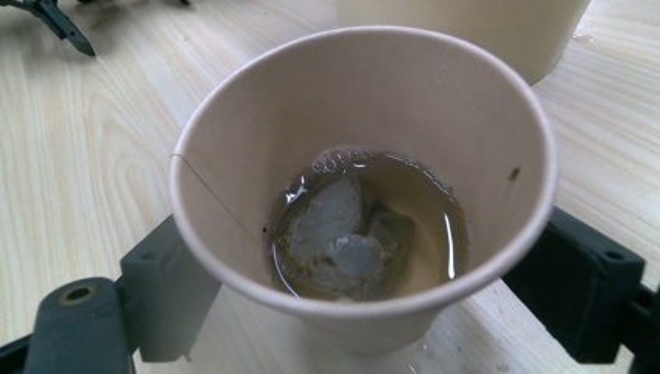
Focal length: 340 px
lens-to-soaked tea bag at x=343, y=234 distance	8.8cm
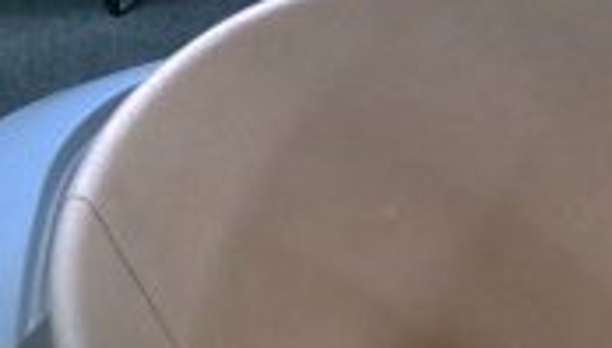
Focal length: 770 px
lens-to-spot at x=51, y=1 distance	161.5cm
